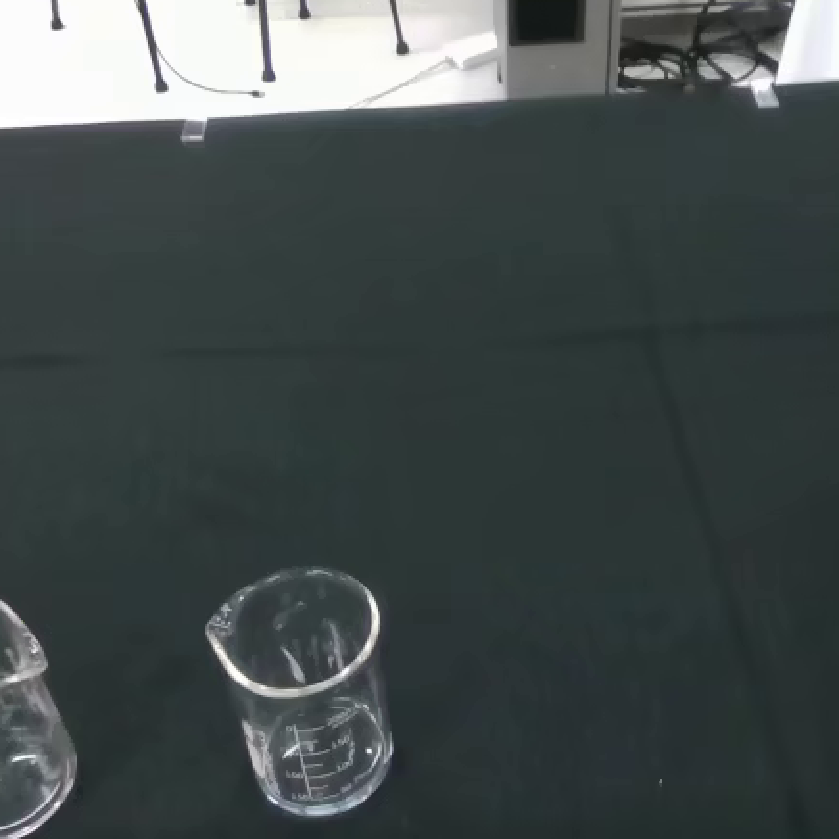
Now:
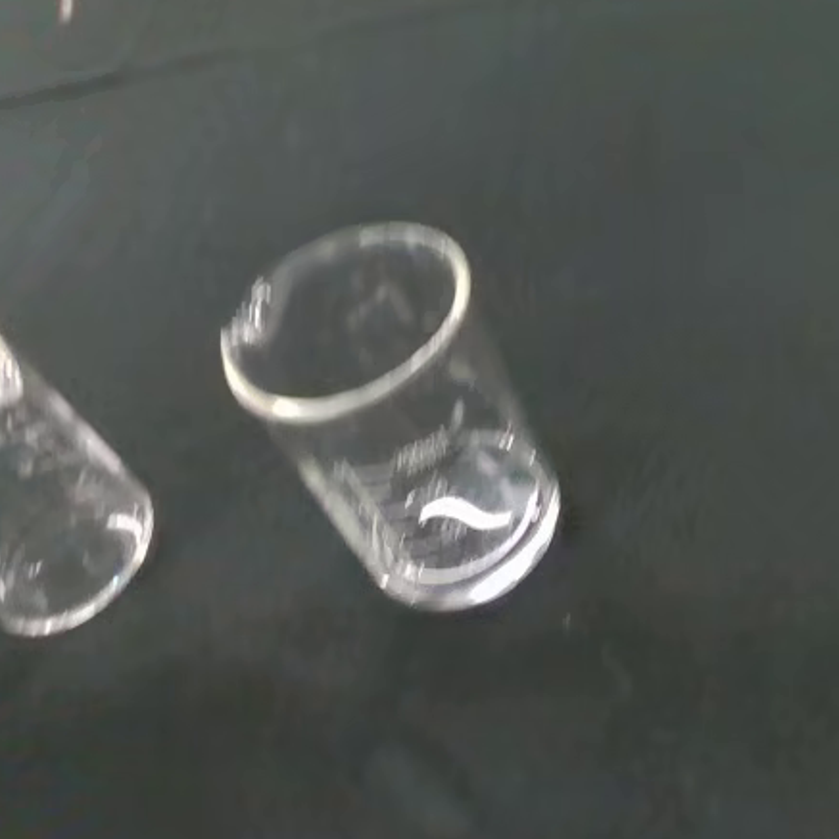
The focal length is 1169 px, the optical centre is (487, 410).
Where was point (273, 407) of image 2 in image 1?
[260, 691]
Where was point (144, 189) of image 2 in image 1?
[14, 474]
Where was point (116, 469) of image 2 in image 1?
[50, 714]
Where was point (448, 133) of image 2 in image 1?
[275, 458]
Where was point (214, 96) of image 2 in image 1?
[67, 399]
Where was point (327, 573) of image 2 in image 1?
[225, 794]
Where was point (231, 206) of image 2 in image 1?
[99, 498]
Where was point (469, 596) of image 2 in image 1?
[337, 809]
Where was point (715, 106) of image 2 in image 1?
[466, 464]
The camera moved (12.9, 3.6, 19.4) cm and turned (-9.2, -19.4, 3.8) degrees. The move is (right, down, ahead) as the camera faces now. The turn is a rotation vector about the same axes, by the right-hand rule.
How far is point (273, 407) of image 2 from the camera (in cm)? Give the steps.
Same point in image 1: (260, 691)
Lens distortion: small
Without the rotation = (260, 691) rotated by (9.2, 19.4, -3.8) degrees = (674, 497)
Disparity in x = 674 - 273 = 401 px
Pixels from centre = 674 - 487 = 187 px
Depth = (focal length * move right - pixels from centre * move ahead) / disparity = (1169 * 12.9 - 187 * 19.4) / 401 = (15080.1 - 3627.8) / 401 = 11452.3 / 401 = 28.6 cm
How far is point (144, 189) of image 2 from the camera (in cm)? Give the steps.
Same point in image 1: (14, 474)
Lens distortion: small
Without the rotation = (14, 474) rotated by (9.2, 19.4, -3.8) degrees = (432, 303)
Disparity in x = 432 - 144 = 288 px
Pixels from centre = 432 - 487 = -55 px
Depth = (focal length * move right - pixels from centre * move ahead) / disparity = (1169 * 12.9 - (-55) * 19.4) / 288 = (15080.1 - (-1067)) / 288 = 16147.1 / 288 = 56.1 cm
